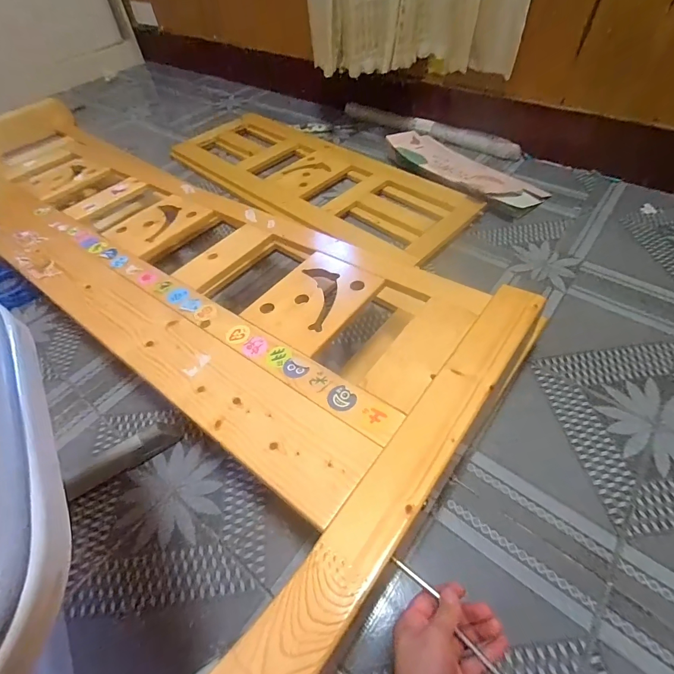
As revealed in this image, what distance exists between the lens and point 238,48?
1.678m

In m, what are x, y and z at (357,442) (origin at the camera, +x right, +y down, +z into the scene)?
(0.025, 0.131, 0.465)

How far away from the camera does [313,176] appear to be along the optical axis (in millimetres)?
1152

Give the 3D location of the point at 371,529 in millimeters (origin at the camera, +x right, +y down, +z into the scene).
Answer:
(36, 203, 397)

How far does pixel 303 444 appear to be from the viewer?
1.538ft

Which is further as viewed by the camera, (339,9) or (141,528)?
(339,9)

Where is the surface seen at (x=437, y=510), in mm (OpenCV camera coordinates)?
(158, 274, 594)

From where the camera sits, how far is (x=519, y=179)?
111.3 centimetres

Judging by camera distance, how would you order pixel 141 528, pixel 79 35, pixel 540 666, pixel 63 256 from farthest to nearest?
1. pixel 79 35
2. pixel 63 256
3. pixel 141 528
4. pixel 540 666

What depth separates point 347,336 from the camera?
82.0cm

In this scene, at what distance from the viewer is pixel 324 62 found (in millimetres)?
1167

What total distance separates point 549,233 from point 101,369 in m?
1.126

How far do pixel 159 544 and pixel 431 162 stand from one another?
1.189 metres

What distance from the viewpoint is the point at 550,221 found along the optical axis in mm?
1006

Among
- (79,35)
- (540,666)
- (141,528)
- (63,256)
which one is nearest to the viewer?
(540,666)

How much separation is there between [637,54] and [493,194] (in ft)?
1.398

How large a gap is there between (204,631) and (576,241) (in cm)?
114.1

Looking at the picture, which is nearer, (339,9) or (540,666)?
(540,666)

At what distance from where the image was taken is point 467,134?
1.236m

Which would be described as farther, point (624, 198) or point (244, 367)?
point (624, 198)

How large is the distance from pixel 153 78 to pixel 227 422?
6.548ft

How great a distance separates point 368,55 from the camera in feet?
3.794

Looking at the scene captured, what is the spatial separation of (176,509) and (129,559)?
91 millimetres
